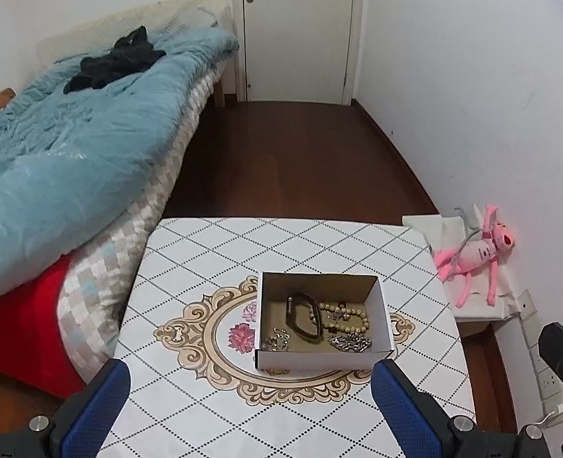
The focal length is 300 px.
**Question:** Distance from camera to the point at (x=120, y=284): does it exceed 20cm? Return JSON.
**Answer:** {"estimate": true}

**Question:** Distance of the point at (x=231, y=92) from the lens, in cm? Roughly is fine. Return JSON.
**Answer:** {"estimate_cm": 214}

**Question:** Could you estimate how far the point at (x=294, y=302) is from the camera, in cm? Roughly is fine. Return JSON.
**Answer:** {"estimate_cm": 41}

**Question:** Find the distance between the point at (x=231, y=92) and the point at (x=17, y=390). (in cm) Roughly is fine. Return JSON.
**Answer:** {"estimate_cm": 230}

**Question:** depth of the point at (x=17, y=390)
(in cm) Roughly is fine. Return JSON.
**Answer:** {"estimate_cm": 58}

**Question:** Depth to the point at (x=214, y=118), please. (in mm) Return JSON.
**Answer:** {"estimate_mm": 1958}

